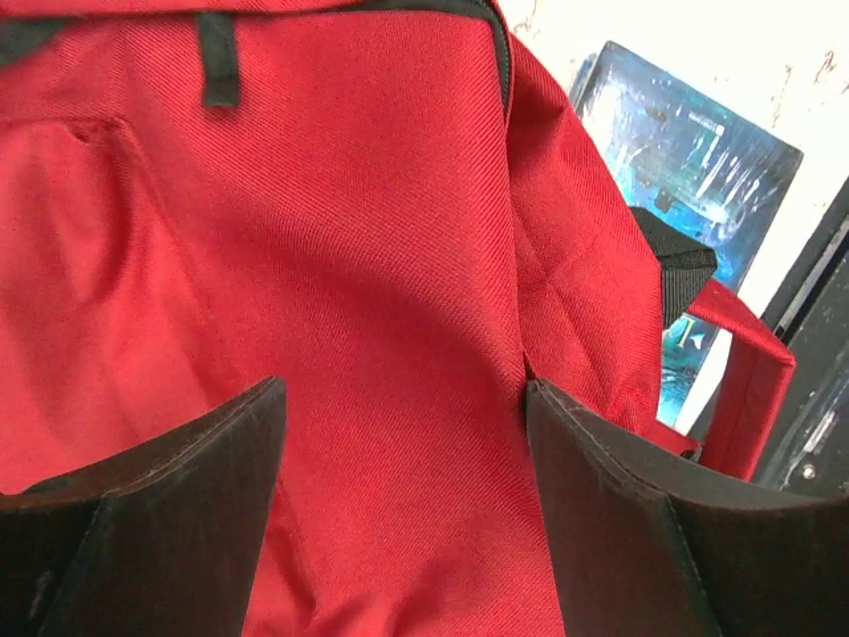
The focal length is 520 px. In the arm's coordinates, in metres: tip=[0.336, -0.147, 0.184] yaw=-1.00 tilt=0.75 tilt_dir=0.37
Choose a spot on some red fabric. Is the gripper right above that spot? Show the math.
Red fabric: pixel (342, 235)
Spot straight below the gripper: (398, 376)
Error right in the picture ≈ -0.016 m
Error up in the picture ≈ 0.045 m
Picture right, in the arm's axes = (cos(yaw), sin(yaw)) = (cos(-1.00), sin(-1.00)) = (0.540, -0.841)
Picture up, in the arm's axes = (-sin(yaw), cos(yaw)) = (0.841, 0.540)
Move = error right * picture right + error up * picture up = -0.016 * (0.540, -0.841) + 0.045 * (0.841, 0.540) = (0.029, 0.038) m
Goal = tip + move = (0.336, -0.147) + (0.029, 0.038) = (0.365, -0.109) m
Length of the move = sqrt(0.029^2 + 0.038^2) = 0.048 m
Lined up (within 0.02 m)? 0.048 >= 0.02, so no
